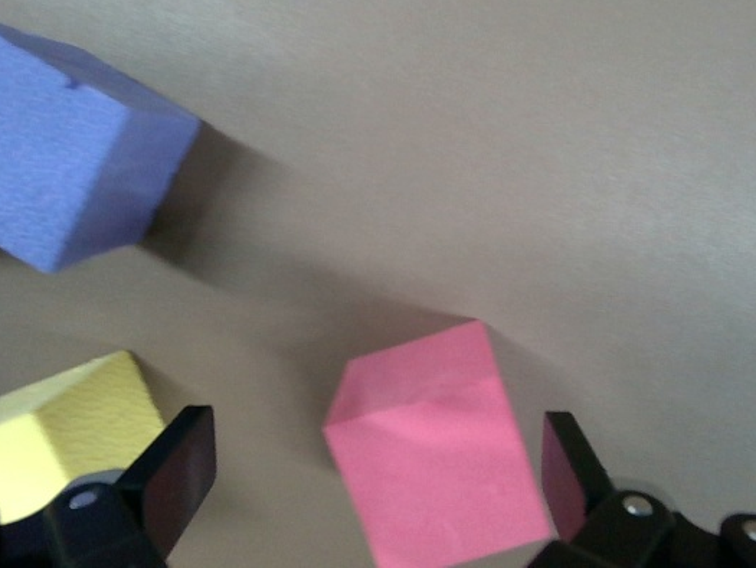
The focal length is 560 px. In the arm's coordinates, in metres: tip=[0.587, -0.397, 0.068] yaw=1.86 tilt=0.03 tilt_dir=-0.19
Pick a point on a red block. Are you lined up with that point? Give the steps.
Red block: at (439, 453)
Spot straight below the gripper: (383, 417)
Error right in the picture ≈ 0.018 m
Error up in the picture ≈ -0.013 m
Picture right, in the arm's axes = (cos(yaw), sin(yaw)) = (cos(1.86), sin(1.86)) = (-0.285, 0.958)
Picture up, in the arm's axes = (-sin(yaw), cos(yaw)) = (-0.958, -0.285)
Move = error right · picture right + error up · picture up = 0.018 · (-0.285, 0.958) + (-0.013) · (-0.958, -0.285) = (0.007, 0.021) m
Goal = tip + move = (0.587, -0.397) + (0.007, 0.021) = (0.594, -0.376) m
Length of the move = √(0.007² + 0.021²) = 0.022 m
Lined up (within 0.02 m)? 0.022 ≥ 0.02, so no
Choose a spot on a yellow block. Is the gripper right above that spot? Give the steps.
Yellow block: at (36, 446)
Spot straight below the gripper: (383, 417)
Error right in the picture ≈ -0.115 m
Error up in the picture ≈ -0.010 m
Picture right, in the arm's axes = (cos(yaw), sin(yaw)) = (cos(1.86), sin(1.86)) = (-0.285, 0.958)
Picture up, in the arm's axes = (-sin(yaw), cos(yaw)) = (-0.958, -0.285)
Move = error right · picture right + error up · picture up = -0.115 · (-0.285, 0.958) + (-0.010) · (-0.958, -0.285) = (0.042, -0.107) m
Goal = tip + move = (0.587, -0.397) + (0.042, -0.107) = (0.629, -0.504) m
Length of the move = √(0.042² + (-0.107)²) = 0.115 m
Lined up (within 0.02 m)? 0.115 ≥ 0.02, so no
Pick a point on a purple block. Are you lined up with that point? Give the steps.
Purple block: at (58, 150)
Spot straight below the gripper: (383, 417)
Error right in the picture ≈ -0.096 m
Error up in the picture ≈ 0.086 m
Picture right, in the arm's axes = (cos(yaw), sin(yaw)) = (cos(1.86), sin(1.86)) = (-0.285, 0.958)
Picture up, in the arm's axes = (-sin(yaw), cos(yaw)) = (-0.958, -0.285)
Move = error right · picture right + error up · picture up = -0.096 · (-0.285, 0.958) + 0.086 · (-0.958, -0.285) = (-0.055, -0.116) m
Goal = tip + move = (0.587, -0.397) + (-0.055, -0.116) = (0.532, -0.513) m
Length of the move = √((-0.055)² + (-0.116)²) = 0.128 m
Lined up (within 0.02 m)? 0.128 ≥ 0.02, so no
